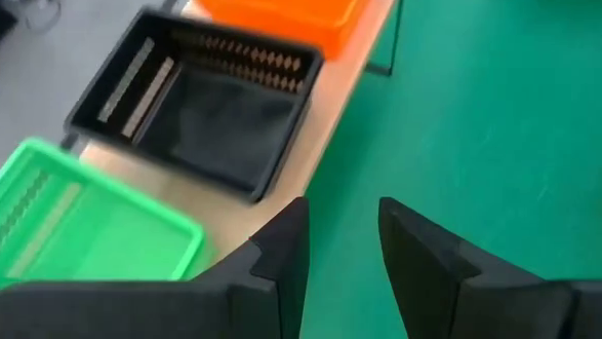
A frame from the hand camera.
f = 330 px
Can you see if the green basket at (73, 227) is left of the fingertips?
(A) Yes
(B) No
A
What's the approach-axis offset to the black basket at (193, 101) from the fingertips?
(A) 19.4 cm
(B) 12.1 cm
A
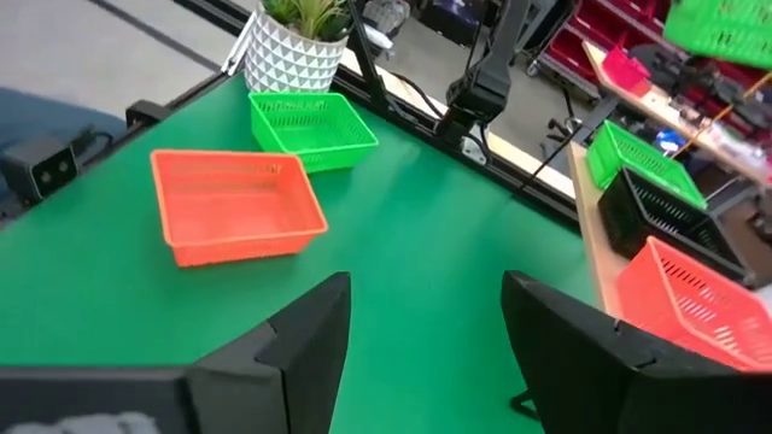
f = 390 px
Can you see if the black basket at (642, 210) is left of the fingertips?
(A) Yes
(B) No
B
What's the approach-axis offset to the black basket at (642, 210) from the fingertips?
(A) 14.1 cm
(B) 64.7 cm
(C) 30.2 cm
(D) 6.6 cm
C
